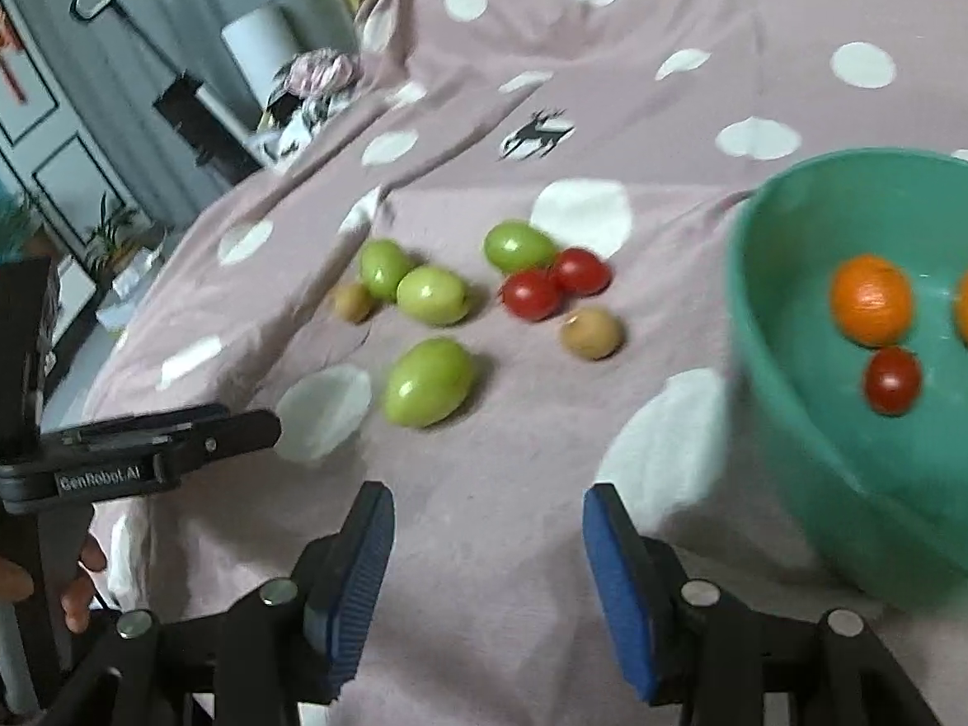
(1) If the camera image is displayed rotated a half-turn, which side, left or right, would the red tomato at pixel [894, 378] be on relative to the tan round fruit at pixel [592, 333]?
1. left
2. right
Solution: 1
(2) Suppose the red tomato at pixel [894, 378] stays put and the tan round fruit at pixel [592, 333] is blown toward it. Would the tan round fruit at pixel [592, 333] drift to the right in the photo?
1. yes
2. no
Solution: 1
